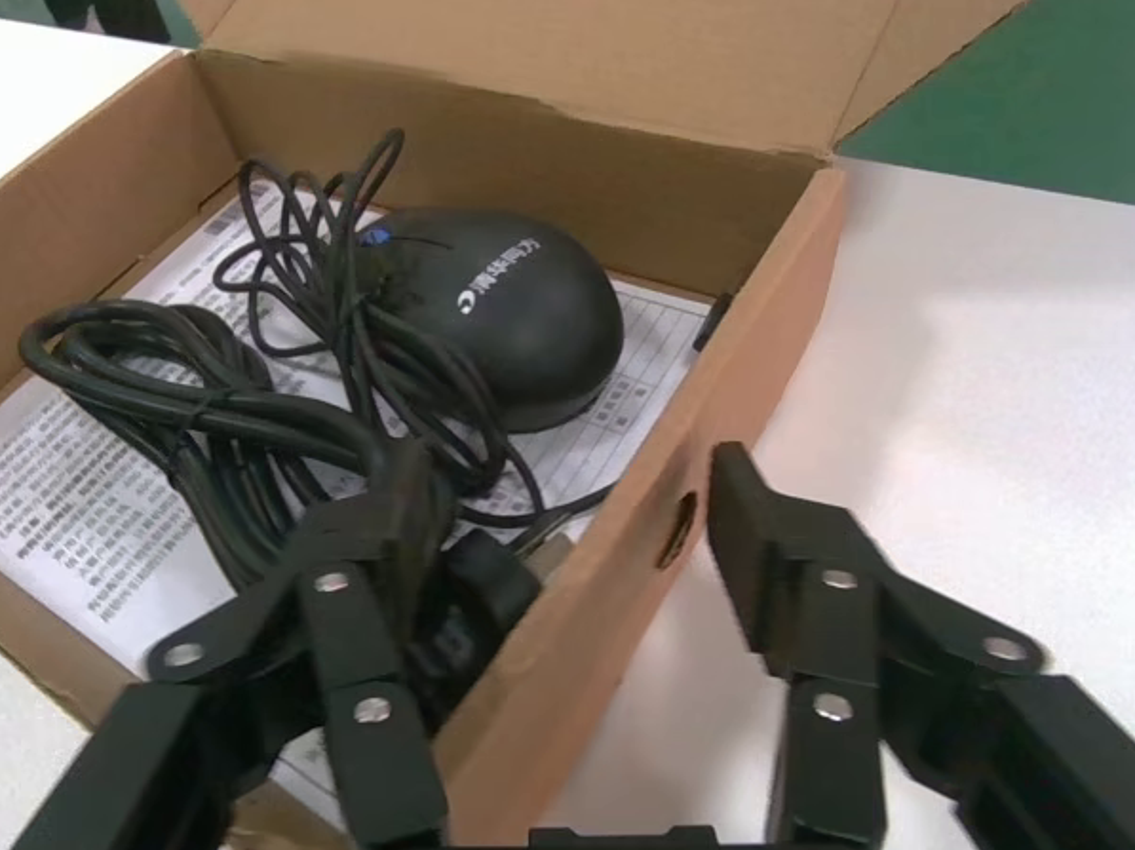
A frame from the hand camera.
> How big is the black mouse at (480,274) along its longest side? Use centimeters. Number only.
7.6
